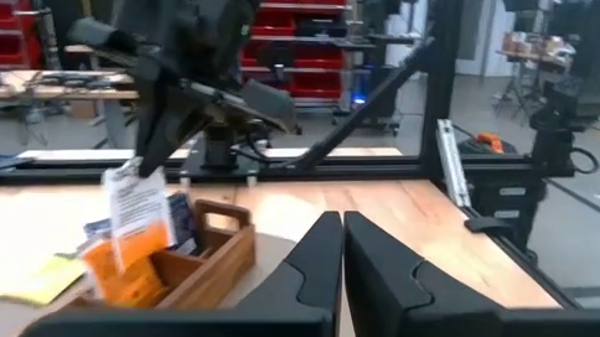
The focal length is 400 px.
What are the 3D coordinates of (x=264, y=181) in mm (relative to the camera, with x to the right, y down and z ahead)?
(-59, 21, 672)

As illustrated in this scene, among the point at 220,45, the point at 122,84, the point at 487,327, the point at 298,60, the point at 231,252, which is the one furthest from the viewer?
the point at 298,60

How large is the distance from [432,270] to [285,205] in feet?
1.720

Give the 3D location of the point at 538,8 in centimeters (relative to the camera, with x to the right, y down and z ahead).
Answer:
(242.0, -162.9, 397.0)

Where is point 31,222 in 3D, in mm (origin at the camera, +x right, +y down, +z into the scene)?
(-351, 70, 528)

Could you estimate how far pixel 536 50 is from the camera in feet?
13.380

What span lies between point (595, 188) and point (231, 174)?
10.252 ft

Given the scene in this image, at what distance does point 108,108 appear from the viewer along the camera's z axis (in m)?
2.148

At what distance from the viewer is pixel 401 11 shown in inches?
169.06

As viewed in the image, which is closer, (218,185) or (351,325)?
(351,325)

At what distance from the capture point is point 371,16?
4286 mm

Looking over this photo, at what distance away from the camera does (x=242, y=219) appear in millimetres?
426

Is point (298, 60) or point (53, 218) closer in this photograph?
point (53, 218)

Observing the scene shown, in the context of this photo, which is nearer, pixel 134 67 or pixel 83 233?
pixel 134 67

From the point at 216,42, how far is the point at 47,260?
1.074ft

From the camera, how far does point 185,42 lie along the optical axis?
0.271m

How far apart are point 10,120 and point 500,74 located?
488.8cm

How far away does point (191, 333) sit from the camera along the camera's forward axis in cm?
3.4

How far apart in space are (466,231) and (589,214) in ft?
8.174

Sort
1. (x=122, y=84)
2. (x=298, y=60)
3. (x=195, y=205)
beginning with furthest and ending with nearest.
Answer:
(x=298, y=60)
(x=122, y=84)
(x=195, y=205)

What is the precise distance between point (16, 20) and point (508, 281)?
14.909ft

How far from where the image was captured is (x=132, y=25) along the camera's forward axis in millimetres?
252

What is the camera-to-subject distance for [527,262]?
0.459 metres
